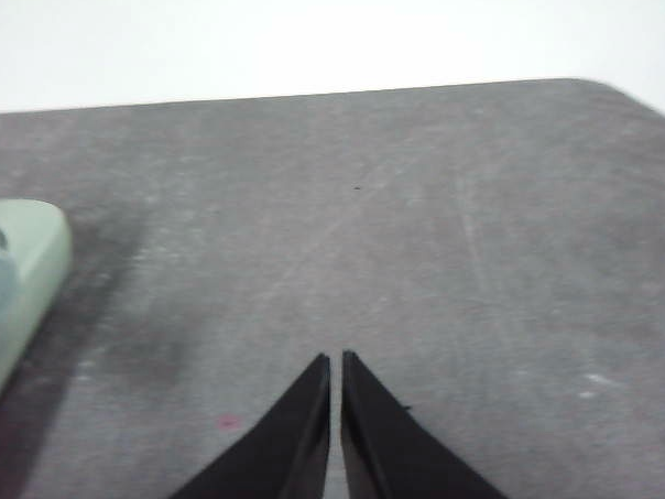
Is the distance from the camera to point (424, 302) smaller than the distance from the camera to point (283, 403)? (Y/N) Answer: N.
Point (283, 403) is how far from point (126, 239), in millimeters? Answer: About 334 millimeters apart.
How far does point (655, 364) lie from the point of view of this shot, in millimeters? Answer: Depth: 267 millimeters.
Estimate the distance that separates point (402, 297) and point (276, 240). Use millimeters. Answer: Straight line: 113 millimeters.
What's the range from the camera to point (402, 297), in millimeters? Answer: Its depth is about 320 millimeters.
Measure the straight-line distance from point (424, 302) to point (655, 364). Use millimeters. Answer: About 128 millimeters, straight-line.
